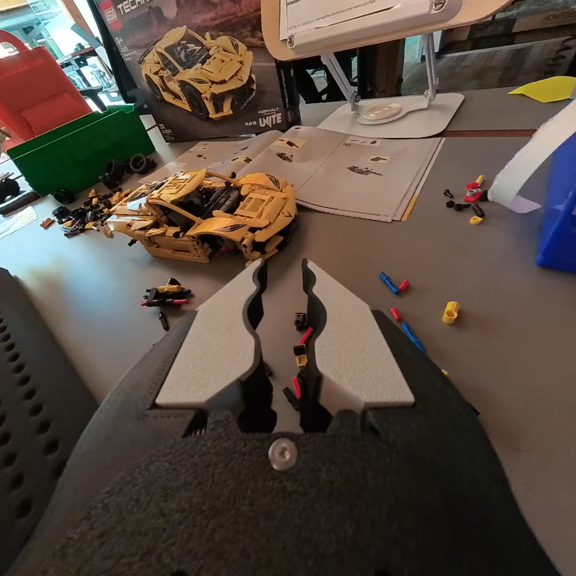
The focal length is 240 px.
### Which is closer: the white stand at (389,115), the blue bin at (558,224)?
Of the white stand at (389,115) and the blue bin at (558,224), nearest the camera position is the blue bin.

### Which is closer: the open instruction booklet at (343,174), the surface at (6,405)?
Of the open instruction booklet at (343,174) and the surface at (6,405), nearest the camera position is the surface at (6,405).

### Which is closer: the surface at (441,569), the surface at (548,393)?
Of the surface at (441,569) and the surface at (548,393), nearest the camera position is the surface at (441,569).

